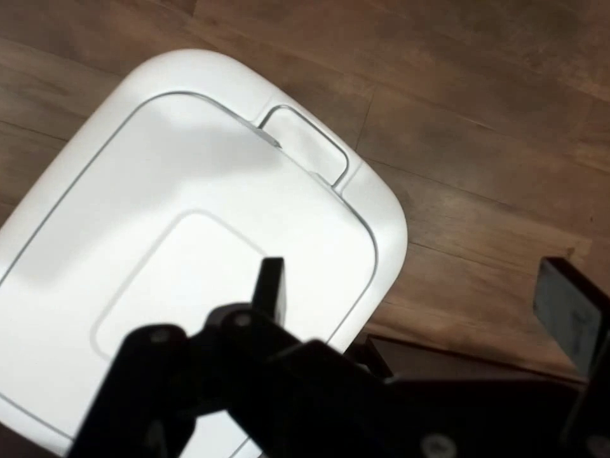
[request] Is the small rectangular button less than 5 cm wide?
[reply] yes
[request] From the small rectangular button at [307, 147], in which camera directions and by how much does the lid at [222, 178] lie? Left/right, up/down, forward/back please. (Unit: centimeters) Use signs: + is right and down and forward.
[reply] [-7.5, 3.0, -1.6]
